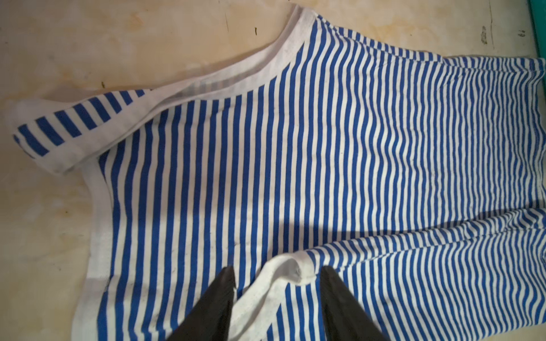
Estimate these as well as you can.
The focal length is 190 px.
claw tip to the fabric seen at column 359, row 151 distance (inches) ... 5.7
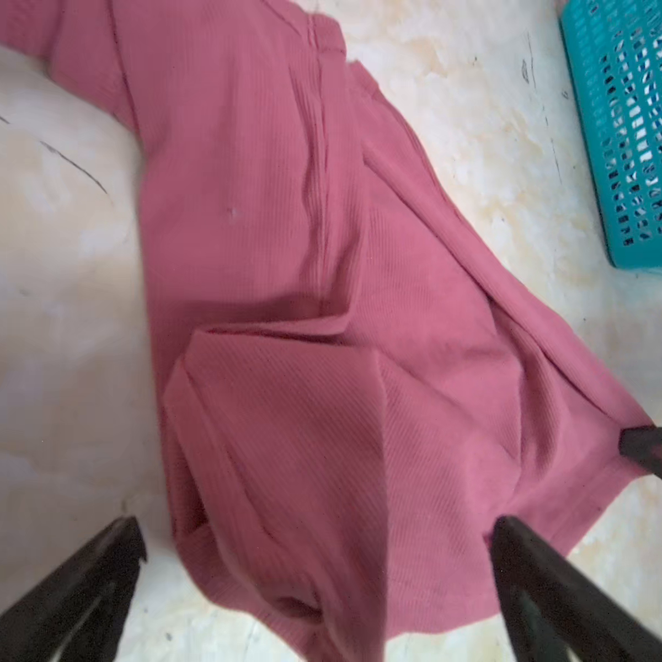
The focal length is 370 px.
claw tip to the fabric seen at column 309, row 318 distance (inches) ... 2.9
